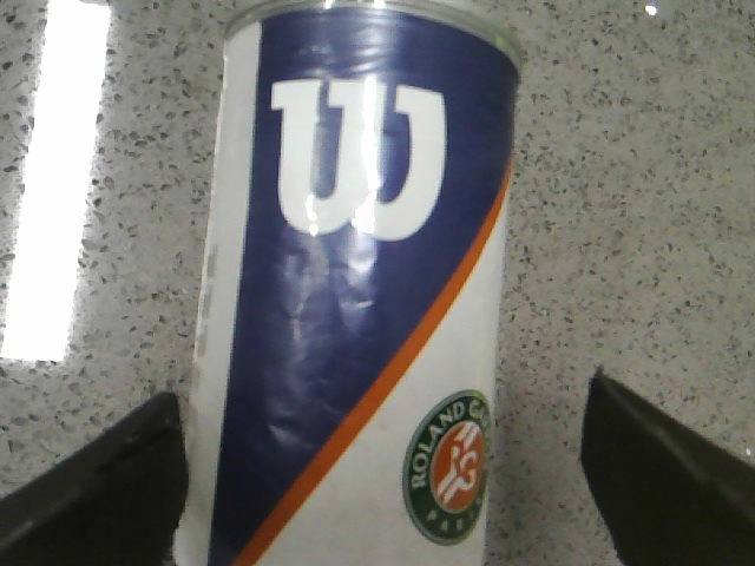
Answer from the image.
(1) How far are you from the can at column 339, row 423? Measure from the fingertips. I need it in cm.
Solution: 2.9 centimetres
